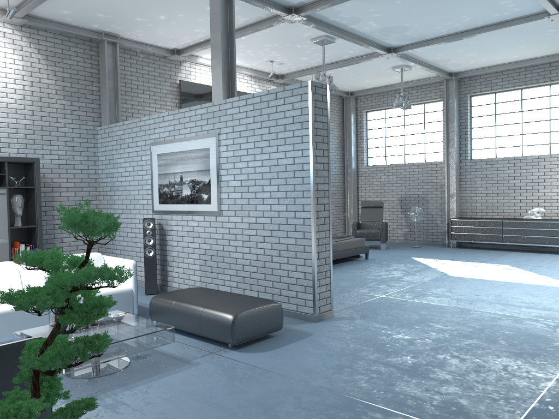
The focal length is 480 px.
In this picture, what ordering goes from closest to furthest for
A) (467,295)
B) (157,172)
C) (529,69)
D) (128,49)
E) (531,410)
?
1. (531,410)
2. (467,295)
3. (157,172)
4. (128,49)
5. (529,69)

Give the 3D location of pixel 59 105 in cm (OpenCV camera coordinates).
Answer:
(-342, -162, 752)

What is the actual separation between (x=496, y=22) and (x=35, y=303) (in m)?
8.16

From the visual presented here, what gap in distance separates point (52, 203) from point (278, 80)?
5621mm

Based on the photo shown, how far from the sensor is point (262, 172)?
215 inches

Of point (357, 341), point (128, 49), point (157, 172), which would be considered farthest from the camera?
point (128, 49)

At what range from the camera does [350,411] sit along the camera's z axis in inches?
118

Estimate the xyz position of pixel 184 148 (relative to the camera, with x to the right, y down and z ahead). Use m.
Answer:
(-1.26, -0.80, 6.40)

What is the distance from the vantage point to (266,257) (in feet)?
18.0

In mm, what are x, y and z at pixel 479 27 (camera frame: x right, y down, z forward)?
(3267, -2981, 7928)

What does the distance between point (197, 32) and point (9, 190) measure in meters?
3.76

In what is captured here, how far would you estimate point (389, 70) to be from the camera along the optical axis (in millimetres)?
10679

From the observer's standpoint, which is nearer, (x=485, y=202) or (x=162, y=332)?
(x=162, y=332)

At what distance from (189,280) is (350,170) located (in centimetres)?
760

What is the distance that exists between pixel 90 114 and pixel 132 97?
0.86 meters

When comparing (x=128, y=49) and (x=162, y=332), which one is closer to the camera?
(x=162, y=332)

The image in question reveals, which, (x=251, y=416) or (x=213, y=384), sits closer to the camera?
(x=251, y=416)

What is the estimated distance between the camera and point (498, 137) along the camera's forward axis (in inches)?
429

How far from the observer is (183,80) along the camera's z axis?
9.07m

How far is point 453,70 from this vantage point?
10.8 m

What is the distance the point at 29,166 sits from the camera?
6.80m

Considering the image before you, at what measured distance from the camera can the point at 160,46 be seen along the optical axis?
858 centimetres

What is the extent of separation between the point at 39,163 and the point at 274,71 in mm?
4949
